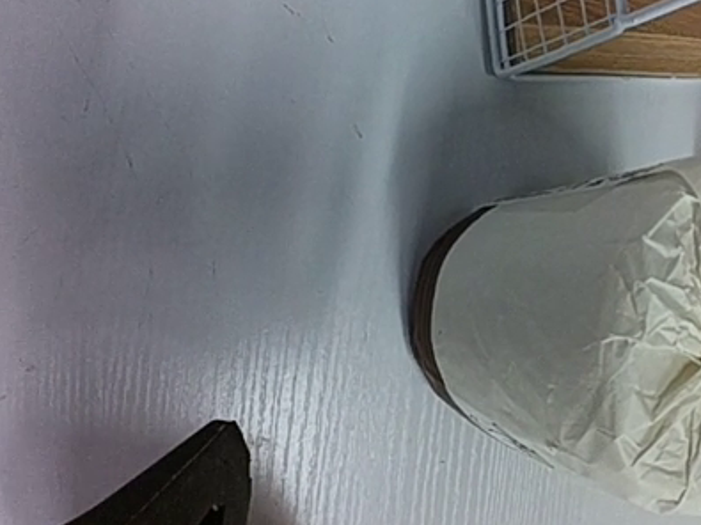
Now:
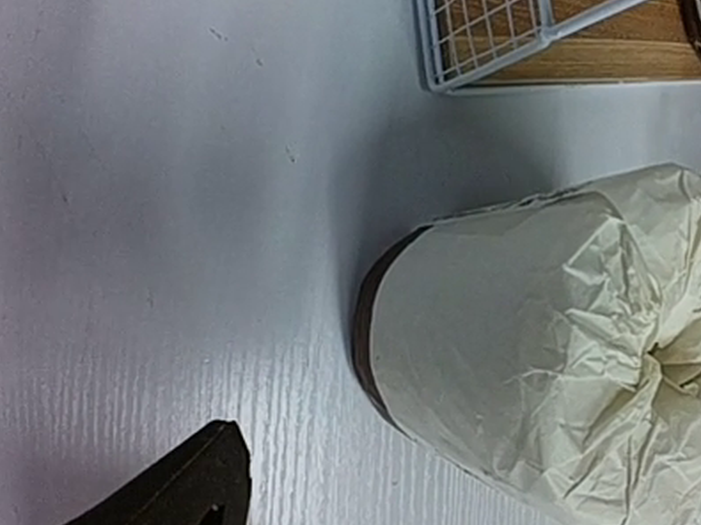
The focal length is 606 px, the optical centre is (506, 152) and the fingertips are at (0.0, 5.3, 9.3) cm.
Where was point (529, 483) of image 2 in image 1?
[597, 452]
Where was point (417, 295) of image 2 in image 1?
[487, 269]
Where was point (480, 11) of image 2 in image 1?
out of view
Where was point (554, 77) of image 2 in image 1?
[612, 68]
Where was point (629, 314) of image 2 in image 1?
[699, 289]
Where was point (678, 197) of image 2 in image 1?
out of view
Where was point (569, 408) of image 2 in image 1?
[643, 376]
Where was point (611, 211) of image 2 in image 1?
[686, 189]
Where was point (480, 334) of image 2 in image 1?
[557, 304]
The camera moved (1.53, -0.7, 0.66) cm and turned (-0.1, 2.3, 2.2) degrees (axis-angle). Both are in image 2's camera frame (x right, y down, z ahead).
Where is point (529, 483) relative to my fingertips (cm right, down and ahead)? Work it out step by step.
Match in image 1: (597, 452)
Lens distortion: too large to triangulate
Estimated depth ≈ 13.8 cm
Right of the camera ≈ 0.6 cm
Down from the camera ≈ 8.4 cm
Offset = (right, down, depth) - fingertips = (0.6, 8.4, 13.8) - (0.0, 5.3, 9.3) = (0.6, 3.1, 4.5) cm
Is that point where the fingertips would close? no
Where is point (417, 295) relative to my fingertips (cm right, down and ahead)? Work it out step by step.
Match in image 1: (487, 269)
Lens distortion: small
Without the rotation = (487, 269) rotated by (0.1, -2.3, -2.2) degrees = (467, 269)
Shift in x = 467 - 417 = 50 px
Pixels from centre = 467 - 506 = -39 px
Depth = (focal length × move right - pixels from centre × move ahead) / shift = (606 × 1.53 - (-39) × 0.66) / 50 = (927.18 - (-25.74)) / 50 = 952.92 / 50 = 19.1 cm
Right of the camera = (x - centre x) × depth / focal length = (417 - 506) × 19.1 / 606 = -2.8 cm
Down from the camera = (y - centre y) × depth / focal length = (295 - 152) × 19.1 / 606 = 4.5 cm
Offset = (right, down, depth) - fingertips = (-2.8, 4.5, 19.1) - (0.0, 5.3, 9.3) = (-2.8, -0.8, 9.8) cm
Is that point where the fingertips would close? no
